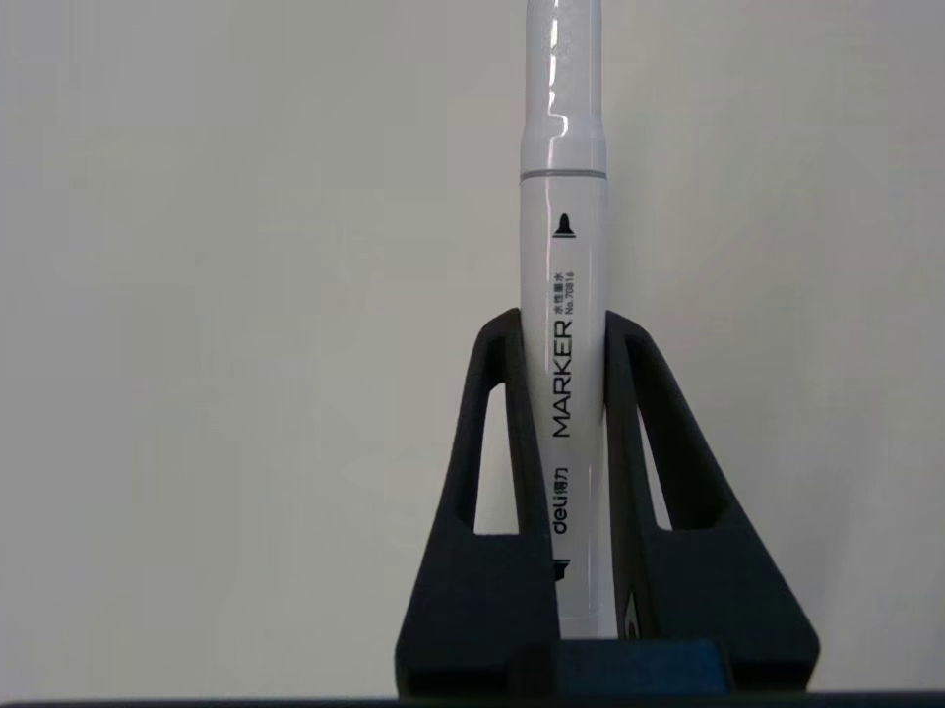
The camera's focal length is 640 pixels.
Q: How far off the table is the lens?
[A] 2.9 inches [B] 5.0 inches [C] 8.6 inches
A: C
